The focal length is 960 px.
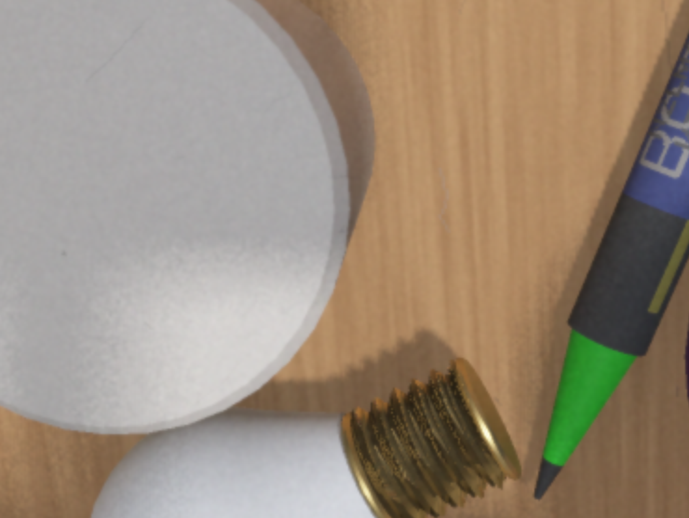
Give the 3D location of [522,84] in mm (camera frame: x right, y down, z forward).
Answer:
(23, -23, 124)

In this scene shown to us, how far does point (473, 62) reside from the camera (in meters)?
0.124

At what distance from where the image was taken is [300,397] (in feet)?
0.446

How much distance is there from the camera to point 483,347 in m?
0.132

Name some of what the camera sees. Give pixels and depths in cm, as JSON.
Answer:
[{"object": "cylinder", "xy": [108, 179], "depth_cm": 7.9}]

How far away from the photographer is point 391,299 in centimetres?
13.2

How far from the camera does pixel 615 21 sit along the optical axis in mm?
121

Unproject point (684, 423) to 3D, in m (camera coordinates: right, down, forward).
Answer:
(0.048, 0.023, 0.133)

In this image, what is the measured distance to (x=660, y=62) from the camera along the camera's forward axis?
0.122m

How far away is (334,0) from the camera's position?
4.87 inches

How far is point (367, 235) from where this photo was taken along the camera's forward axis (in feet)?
0.427
